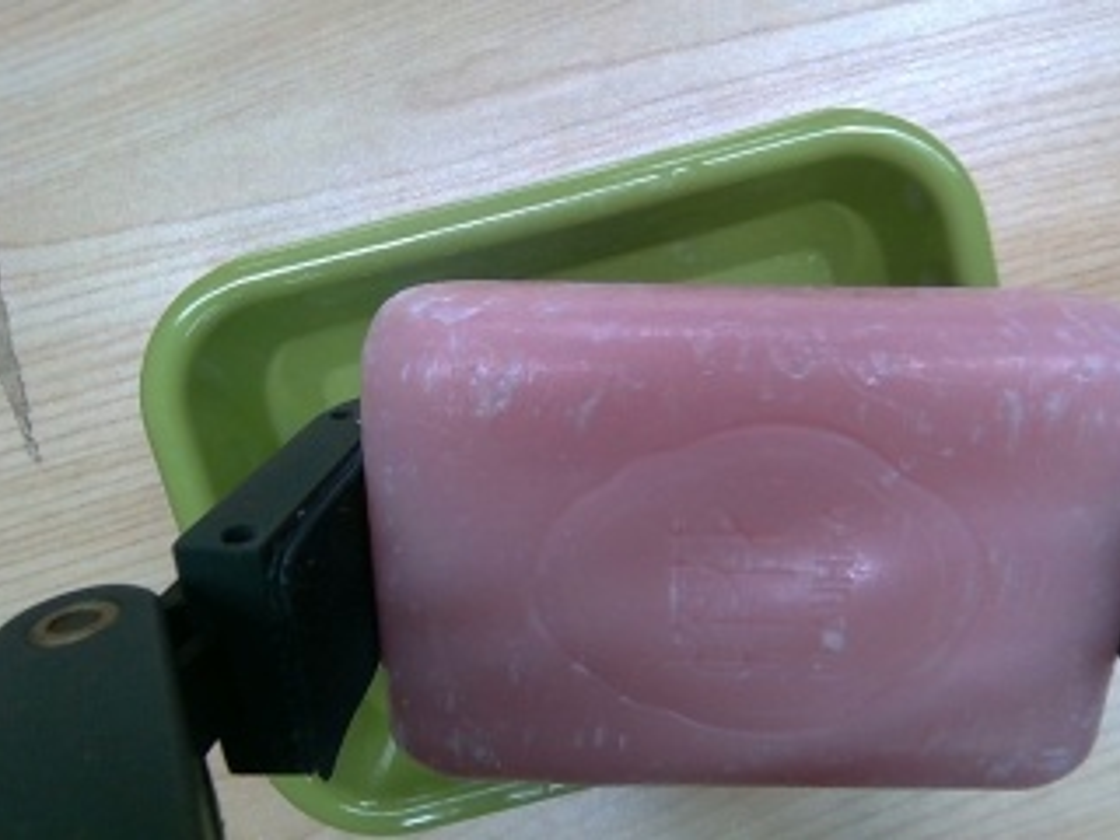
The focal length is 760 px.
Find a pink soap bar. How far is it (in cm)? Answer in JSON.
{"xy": [761, 505], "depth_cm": 7.1}
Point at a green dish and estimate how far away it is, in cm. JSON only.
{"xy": [827, 201], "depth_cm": 13.0}
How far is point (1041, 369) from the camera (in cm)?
6.7
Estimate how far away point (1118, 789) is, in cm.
16.3
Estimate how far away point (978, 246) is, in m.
0.113
